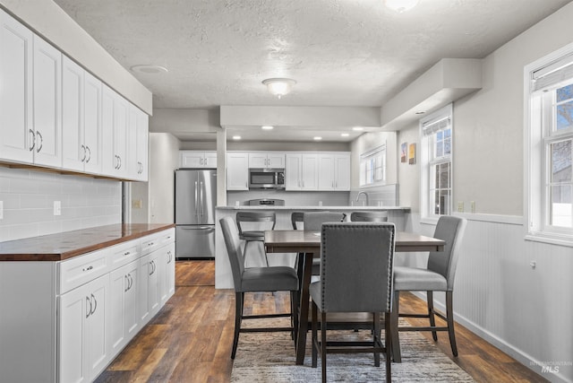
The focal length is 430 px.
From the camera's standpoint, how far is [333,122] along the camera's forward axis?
18.2 ft

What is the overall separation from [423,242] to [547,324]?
906 mm

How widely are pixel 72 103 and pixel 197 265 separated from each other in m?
4.58

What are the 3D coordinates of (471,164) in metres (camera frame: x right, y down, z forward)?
(1.63, -0.24, 3.80)

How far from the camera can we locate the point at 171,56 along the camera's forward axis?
366 centimetres

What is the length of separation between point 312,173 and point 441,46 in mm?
5291

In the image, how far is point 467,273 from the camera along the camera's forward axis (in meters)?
3.83

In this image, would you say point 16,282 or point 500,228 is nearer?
point 16,282

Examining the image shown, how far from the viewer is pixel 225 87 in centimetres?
460

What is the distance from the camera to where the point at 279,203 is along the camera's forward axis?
8750mm

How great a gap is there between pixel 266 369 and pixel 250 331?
307 millimetres

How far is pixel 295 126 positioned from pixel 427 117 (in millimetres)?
1628

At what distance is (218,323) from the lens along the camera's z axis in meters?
3.90

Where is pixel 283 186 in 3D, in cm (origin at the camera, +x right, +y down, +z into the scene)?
(-6, -11, 849)

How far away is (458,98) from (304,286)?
2.36m

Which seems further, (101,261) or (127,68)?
(127,68)

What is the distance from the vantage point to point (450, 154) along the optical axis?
13.9 ft

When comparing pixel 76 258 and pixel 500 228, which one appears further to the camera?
pixel 500 228

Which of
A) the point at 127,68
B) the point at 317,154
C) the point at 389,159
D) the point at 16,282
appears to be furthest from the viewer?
the point at 317,154

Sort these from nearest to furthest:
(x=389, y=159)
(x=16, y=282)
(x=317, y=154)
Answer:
(x=16, y=282) → (x=389, y=159) → (x=317, y=154)

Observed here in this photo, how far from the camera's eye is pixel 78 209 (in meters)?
3.60

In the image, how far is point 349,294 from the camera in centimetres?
253

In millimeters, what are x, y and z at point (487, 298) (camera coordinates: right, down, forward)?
(1620, 859, 3471)
